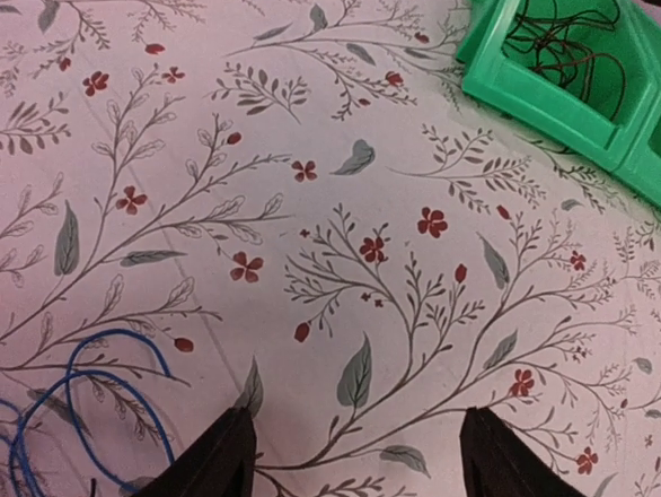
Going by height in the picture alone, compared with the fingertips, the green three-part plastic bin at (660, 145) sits higher.
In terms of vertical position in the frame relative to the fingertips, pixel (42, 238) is further up.
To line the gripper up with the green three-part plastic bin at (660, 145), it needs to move 11.5 inches right.
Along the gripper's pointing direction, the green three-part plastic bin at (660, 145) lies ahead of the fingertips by 9.2 inches.
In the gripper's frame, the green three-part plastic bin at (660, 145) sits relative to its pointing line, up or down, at 1.6 inches up.
